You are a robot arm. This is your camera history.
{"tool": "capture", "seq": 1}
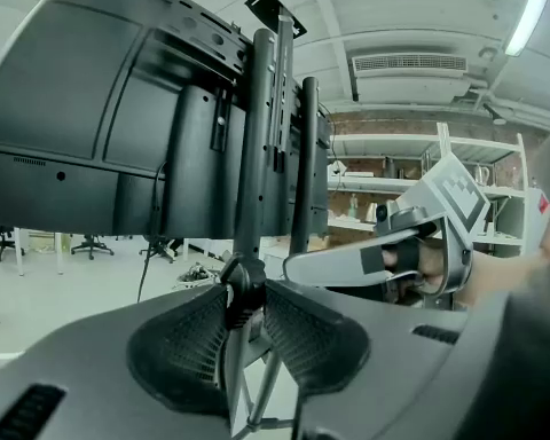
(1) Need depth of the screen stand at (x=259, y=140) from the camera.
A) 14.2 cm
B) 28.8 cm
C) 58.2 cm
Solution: B
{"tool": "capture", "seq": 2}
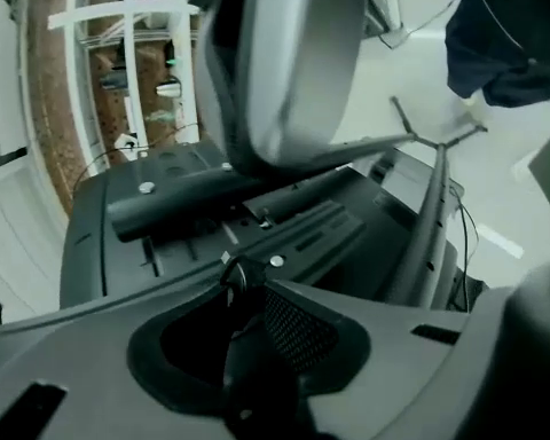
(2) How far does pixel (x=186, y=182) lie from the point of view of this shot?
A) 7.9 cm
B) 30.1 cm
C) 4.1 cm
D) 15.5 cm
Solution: D
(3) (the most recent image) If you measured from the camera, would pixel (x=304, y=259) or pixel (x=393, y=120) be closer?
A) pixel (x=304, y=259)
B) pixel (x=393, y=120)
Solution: A
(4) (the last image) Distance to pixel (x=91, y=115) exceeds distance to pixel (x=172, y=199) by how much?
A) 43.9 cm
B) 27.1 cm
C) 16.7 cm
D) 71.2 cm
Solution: D
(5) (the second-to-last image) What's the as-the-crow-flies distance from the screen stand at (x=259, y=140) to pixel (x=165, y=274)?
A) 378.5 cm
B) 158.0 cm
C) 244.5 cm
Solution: C
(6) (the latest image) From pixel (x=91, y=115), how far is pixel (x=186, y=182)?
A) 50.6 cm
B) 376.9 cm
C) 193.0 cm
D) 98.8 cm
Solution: C
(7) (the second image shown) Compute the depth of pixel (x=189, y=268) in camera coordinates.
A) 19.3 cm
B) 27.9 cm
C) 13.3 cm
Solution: C
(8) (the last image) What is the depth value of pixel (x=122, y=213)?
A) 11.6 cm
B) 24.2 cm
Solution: A
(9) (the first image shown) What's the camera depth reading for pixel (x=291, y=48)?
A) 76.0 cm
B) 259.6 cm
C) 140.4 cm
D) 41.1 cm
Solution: D
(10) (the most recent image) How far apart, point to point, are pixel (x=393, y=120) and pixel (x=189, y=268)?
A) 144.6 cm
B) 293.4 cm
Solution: A
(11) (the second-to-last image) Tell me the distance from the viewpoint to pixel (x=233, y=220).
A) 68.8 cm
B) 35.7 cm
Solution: B
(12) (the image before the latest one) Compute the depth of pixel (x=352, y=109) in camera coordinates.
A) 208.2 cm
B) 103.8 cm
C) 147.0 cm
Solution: A
